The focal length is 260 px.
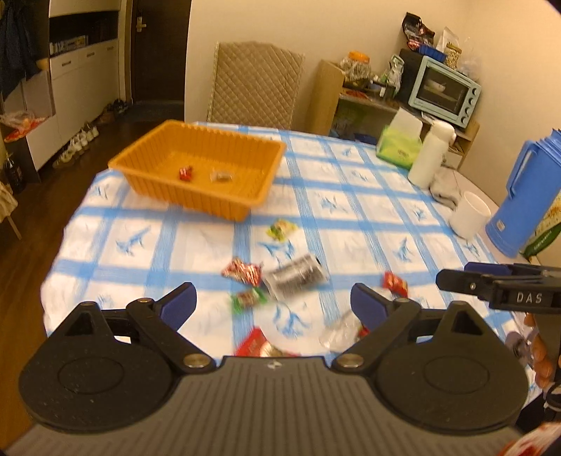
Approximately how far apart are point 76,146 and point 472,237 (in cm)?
256.4

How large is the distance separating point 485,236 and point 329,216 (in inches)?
18.06

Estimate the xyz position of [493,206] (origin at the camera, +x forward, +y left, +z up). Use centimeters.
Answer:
(65.5, -74.8, 5.2)

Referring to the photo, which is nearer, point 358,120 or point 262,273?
point 262,273

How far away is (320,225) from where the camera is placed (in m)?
0.44

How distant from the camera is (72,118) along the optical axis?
1.68 metres

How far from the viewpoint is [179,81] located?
259.2 centimetres

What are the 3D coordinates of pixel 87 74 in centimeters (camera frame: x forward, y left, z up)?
(169.7, 176.5, 139.7)

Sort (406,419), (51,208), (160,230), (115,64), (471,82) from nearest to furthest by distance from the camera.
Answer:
(406,419)
(160,230)
(471,82)
(51,208)
(115,64)

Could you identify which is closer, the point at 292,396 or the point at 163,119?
the point at 292,396

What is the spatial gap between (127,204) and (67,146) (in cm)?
216.4

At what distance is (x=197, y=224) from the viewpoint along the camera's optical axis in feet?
1.29

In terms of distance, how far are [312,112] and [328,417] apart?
1.49 metres

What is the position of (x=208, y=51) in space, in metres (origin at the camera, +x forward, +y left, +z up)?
(1.164, 0.357, 0.919)

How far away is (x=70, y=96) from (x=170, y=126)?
207.3 cm

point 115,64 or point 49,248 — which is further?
point 115,64

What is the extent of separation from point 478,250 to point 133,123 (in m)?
2.87

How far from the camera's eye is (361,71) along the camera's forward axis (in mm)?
1104

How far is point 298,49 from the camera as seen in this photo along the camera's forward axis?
1.18m

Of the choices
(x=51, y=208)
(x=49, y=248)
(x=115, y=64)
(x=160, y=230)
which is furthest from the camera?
(x=115, y=64)

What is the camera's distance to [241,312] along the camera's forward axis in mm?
300

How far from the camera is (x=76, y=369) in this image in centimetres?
4.4

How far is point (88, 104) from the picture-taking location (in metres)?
1.88
